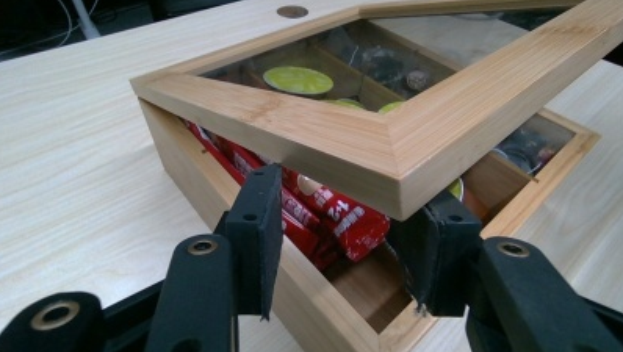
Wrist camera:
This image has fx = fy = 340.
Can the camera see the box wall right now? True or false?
True.
